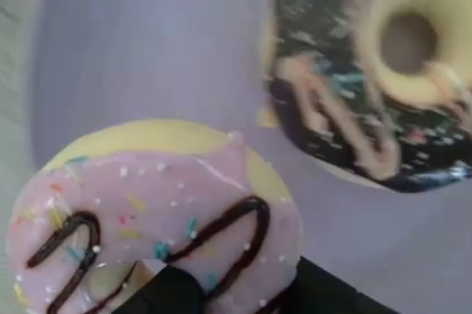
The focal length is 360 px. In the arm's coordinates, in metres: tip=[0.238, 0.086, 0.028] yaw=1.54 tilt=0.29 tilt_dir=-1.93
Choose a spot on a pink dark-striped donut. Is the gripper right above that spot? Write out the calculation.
Pink dark-striped donut: pixel (155, 240)
Going straight down, the gripper lands at: (247, 264)
Offset right in the image: about -0.016 m
Offset up in the image: about 0.018 m
Image right, in the arm's axes = (cos(yaw), sin(yaw)) = (cos(1.54), sin(1.54)) = (0.031, 1.000)
Image up, in the arm's axes = (-sin(yaw), cos(yaw)) = (-1.000, 0.031)
Move = offset right * image right + offset up * image up = -0.016 * (0.031, 1.000) + 0.018 * (-1.000, 0.031) = (-0.018, -0.015) m
New position = tip + move = (0.238, 0.086) + (-0.018, -0.015) = (0.220, 0.071) m
Distance to move = sqrt((-0.018)^2 + (-0.015)^2) = 0.023 m
Lined up (within 0.02 m)? 0.023 >= 0.02, so no
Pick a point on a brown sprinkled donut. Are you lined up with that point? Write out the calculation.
Brown sprinkled donut: pixel (413, 79)
Going straight down, the gripper lands at: (247, 264)
Offset right in the image: about 0.039 m
Offset up in the image: about 0.053 m
Image right, in the arm's axes = (cos(yaw), sin(yaw)) = (cos(1.54), sin(1.54)) = (0.031, 1.000)
Image up, in the arm's axes = (-sin(yaw), cos(yaw)) = (-1.000, 0.031)
Move = offset right * image right + offset up * image up = 0.039 * (0.031, 1.000) + 0.053 * (-1.000, 0.031) = (-0.052, 0.041) m
New position = tip + move = (0.238, 0.086) + (-0.052, 0.041) = (0.186, 0.127) m
Distance to move = sqrt((-0.052)^2 + 0.041^2) = 0.066 m
Lined up (within 0.02 m)? 0.066 >= 0.02, so no
